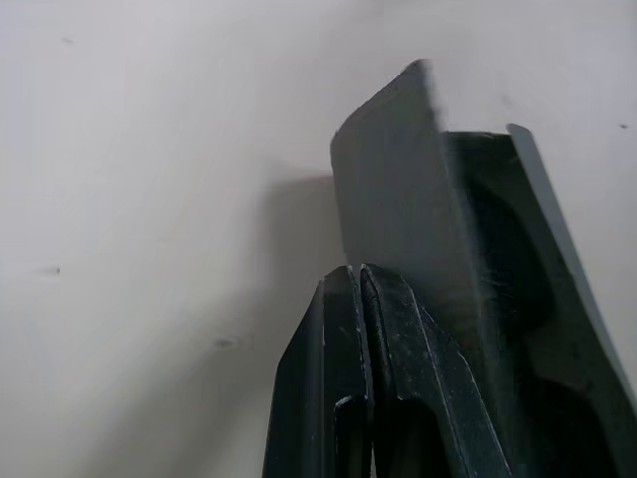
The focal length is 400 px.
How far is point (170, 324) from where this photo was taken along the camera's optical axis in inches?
3.99

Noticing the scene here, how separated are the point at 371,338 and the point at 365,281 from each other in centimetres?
1.7

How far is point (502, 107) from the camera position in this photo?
6.02 inches

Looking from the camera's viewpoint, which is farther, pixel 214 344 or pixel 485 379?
pixel 214 344

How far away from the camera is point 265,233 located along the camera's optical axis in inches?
4.66

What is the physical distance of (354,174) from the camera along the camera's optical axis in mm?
112

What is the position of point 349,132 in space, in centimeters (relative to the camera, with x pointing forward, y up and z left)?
(11.6, 3.1, -0.9)

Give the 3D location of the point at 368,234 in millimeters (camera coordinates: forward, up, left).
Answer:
(105, 1, -13)

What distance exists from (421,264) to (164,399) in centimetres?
6.8

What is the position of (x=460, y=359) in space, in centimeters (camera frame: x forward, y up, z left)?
(6.6, -2.0, -2.3)

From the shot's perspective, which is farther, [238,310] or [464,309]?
[238,310]

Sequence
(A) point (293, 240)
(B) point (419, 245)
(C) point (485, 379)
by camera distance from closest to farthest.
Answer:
(C) point (485, 379) → (B) point (419, 245) → (A) point (293, 240)

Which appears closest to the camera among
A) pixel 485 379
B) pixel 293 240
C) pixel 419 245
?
pixel 485 379

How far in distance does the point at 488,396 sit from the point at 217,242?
79 mm

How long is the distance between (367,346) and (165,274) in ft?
0.210

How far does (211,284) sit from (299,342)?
50 mm

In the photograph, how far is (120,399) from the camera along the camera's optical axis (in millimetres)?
92

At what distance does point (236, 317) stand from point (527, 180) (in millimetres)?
96

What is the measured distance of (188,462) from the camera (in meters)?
0.088

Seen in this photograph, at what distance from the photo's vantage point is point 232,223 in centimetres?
11.8

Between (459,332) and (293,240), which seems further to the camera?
(293,240)

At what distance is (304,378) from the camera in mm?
60

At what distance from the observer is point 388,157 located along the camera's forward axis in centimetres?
10.3
